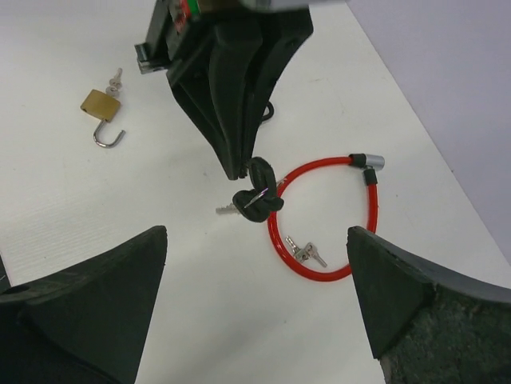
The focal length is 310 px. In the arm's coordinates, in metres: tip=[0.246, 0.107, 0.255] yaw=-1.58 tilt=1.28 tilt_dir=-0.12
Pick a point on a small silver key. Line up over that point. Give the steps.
Small silver key: pixel (307, 252)
Where the gripper would land: (185, 286)
Gap right in the image ≈ 0.162 m
Gap up in the image ≈ 0.050 m
Image right, in the arm's axes = (cos(yaw), sin(yaw)) = (cos(-1.58), sin(-1.58)) = (-0.009, -1.000)
Image up, in the arm's axes = (-sin(yaw), cos(yaw)) = (1.000, -0.009)
Move = gap right * image right + gap up * image up = 0.162 * (-0.009, -1.000) + 0.050 * (1.000, -0.009) = (0.049, -0.162) m
Target = tip + move = (0.246, 0.107) + (0.049, -0.162) = (0.295, -0.055) m
Distance to move = sqrt(0.049^2 + (-0.162)^2) = 0.169 m
Already lined up (within 0.02 m)? 0.169 >= 0.02, so no
